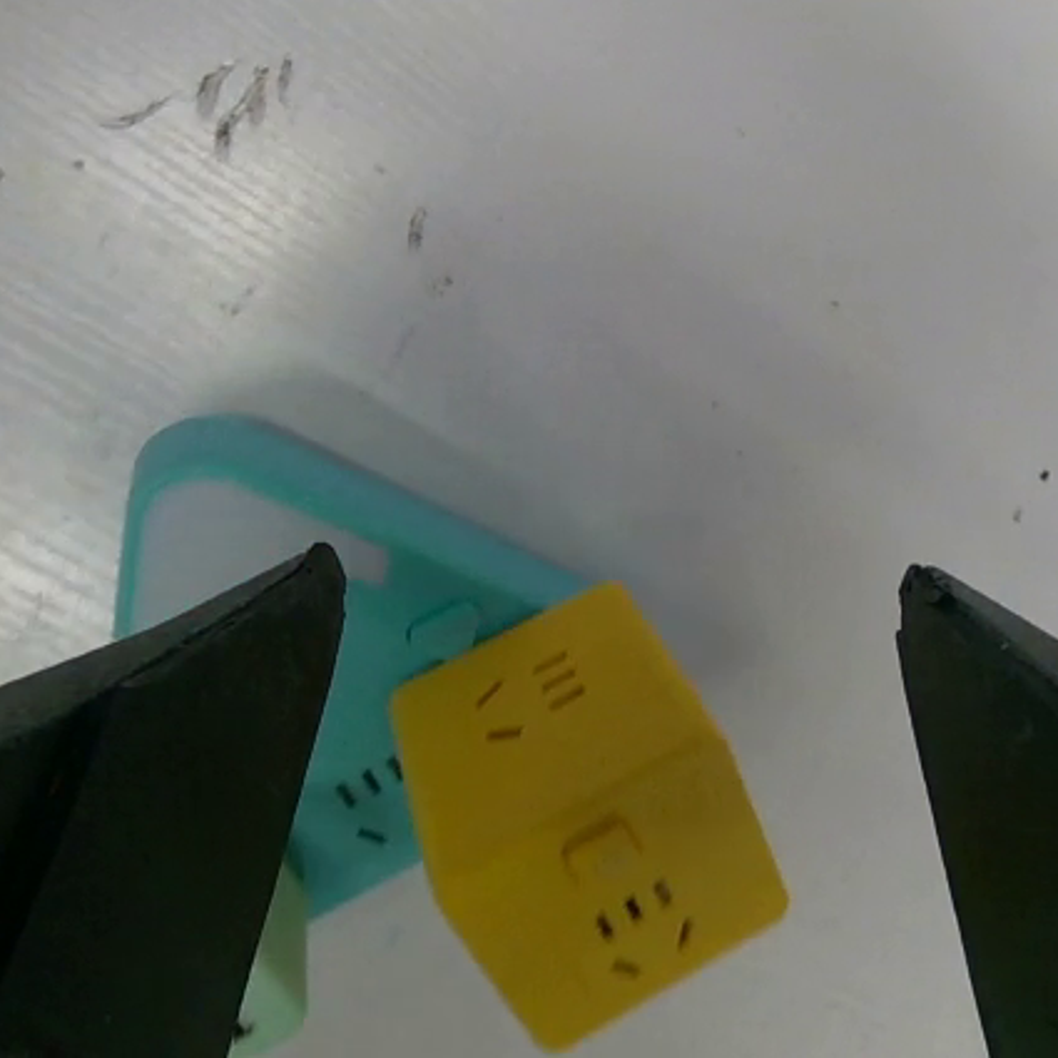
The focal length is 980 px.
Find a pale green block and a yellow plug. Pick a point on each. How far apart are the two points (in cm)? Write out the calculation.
Pale green block: pixel (272, 1014), depth ≈ 18.7 cm
Yellow plug: pixel (598, 860), depth ≈ 17.7 cm
Offset across the image ≈ 7.3 cm
Depth offset = 18.7 - 17.7 = 1.0 cm
Total distance = sqrt(offset across the image^2 + depth offset^2) = sqrt(7.3^2 + 1.0^2) = 7.4 cm
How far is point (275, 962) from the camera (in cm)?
18.8
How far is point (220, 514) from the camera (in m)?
0.193
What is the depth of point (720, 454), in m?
0.267
